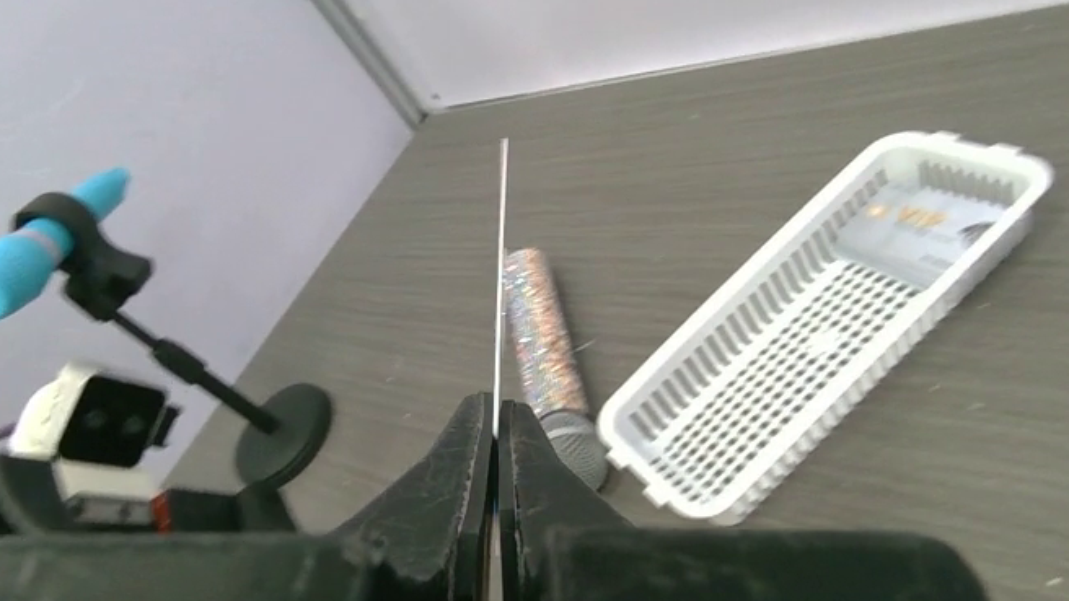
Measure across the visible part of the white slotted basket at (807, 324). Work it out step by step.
True size ≈ 27.5 cm
Edge pixels: (645, 488), (986, 147)
Size in the image = √((986 − 645)² + (488 − 147)²) = 482 px
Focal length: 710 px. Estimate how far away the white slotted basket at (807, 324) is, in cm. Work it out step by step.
Distance from the camera = focal length × true size ÷ size in the image = 710 × 27.5 ÷ 482 = 40.5 cm
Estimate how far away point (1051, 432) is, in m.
0.329
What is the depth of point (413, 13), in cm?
84.4
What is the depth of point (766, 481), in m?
0.368
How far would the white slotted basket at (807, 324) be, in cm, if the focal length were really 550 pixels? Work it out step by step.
Distance from the camera = focal length × true size ÷ size in the image = 550 × 27.5 ÷ 482 = 31.4 cm
